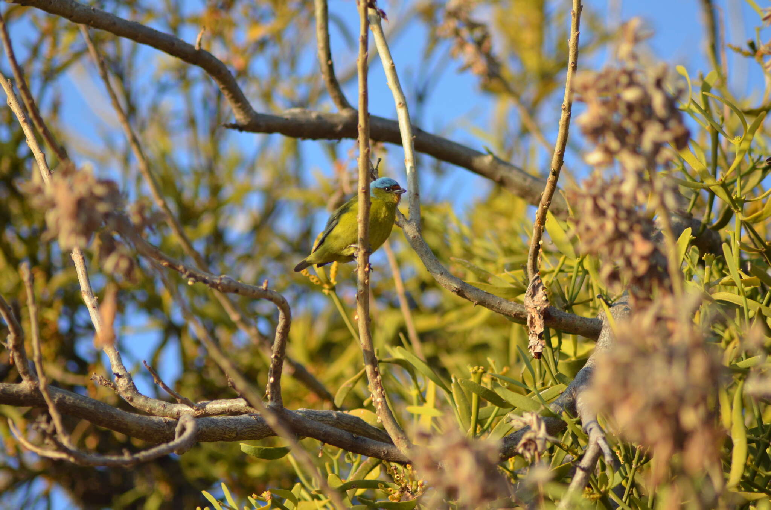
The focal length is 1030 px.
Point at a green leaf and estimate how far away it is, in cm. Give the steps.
Pixel: (738, 439)
Opposite edges: (735, 486), (741, 381)
Size in the image = sqrt((741 - 735)**2 + (486 - 381)**2) = 105 px
Actual size ~ 7.1 cm
Depth = focal length * actual size / size in the image = 1030 * 7.1 / 105 = 69.6 cm
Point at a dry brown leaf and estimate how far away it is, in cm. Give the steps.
Pixel: (536, 315)
Opposite edges: (536, 358), (537, 274)
Size in the image = sqrt((537 - 536)**2 + (358 - 274)**2) = 84 px
Actual size ~ 7.9 cm
Depth = focal length * actual size / size in the image = 1030 * 7.9 / 84 = 96.9 cm
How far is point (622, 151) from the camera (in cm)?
57.6
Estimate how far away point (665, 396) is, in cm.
53.5
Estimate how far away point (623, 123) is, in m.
0.574
